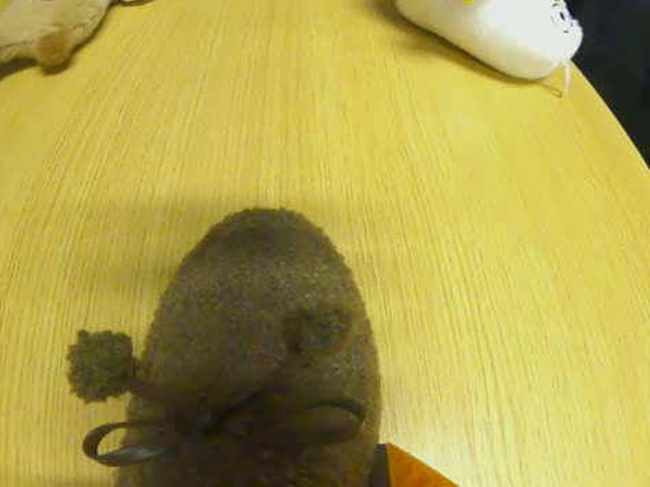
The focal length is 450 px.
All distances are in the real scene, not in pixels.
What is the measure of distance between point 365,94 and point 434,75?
71mm

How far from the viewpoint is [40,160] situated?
0.248 metres

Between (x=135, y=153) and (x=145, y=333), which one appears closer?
(x=145, y=333)

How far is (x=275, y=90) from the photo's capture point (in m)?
0.300

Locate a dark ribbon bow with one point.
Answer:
(222,424)

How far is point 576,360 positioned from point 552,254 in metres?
0.074

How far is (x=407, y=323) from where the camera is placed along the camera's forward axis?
8.18 inches

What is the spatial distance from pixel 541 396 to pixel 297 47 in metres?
0.332

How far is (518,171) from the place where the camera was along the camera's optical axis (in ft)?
0.915

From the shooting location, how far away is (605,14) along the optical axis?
56.8 cm

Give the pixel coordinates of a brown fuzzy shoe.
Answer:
(264, 366)

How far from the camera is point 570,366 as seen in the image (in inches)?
7.84

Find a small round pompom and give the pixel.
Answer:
(102, 363)

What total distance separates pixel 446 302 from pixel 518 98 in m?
0.230

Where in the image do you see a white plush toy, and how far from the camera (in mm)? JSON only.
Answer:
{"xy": [483, 7], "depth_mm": 286}

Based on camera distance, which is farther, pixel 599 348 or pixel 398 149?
pixel 398 149

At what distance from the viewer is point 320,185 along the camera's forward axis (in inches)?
9.96

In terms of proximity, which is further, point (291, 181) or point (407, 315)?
point (291, 181)

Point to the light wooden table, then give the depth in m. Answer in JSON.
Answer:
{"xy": [547, 311], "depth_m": 0.218}

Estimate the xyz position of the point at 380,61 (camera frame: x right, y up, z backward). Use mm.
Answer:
(41, 169, -337)

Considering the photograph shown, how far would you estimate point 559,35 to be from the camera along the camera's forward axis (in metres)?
0.295

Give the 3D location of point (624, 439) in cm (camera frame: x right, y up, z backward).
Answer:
(15.3, -11.5, -17.5)
